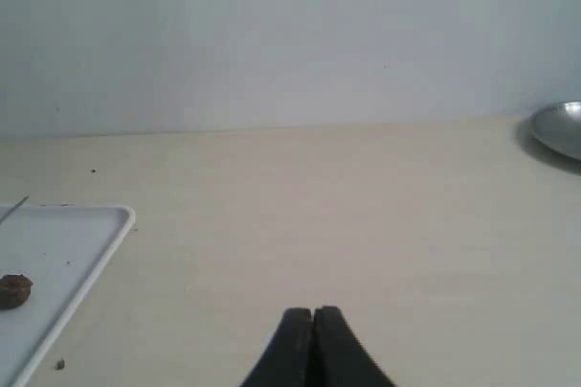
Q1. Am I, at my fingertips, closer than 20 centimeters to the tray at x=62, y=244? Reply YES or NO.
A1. NO

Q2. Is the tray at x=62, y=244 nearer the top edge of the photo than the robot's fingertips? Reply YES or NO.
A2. YES

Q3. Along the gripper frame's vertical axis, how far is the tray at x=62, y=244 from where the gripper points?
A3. 11.9 centimeters down

